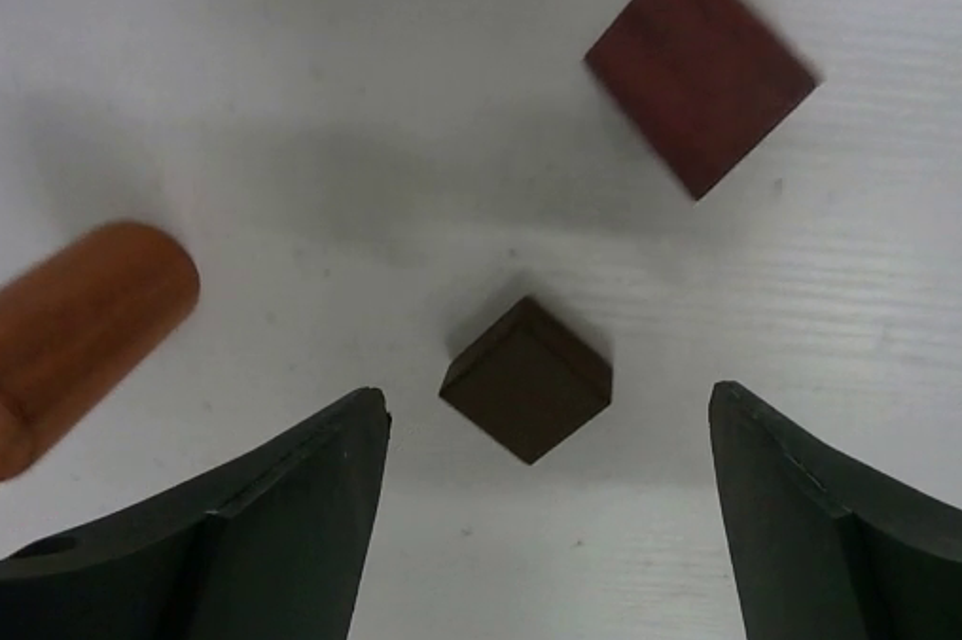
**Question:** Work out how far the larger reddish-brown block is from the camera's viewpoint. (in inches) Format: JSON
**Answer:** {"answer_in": 5}

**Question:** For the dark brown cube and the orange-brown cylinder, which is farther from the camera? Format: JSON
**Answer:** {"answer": "dark brown cube"}

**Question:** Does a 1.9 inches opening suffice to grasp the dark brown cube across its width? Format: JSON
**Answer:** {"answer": true}

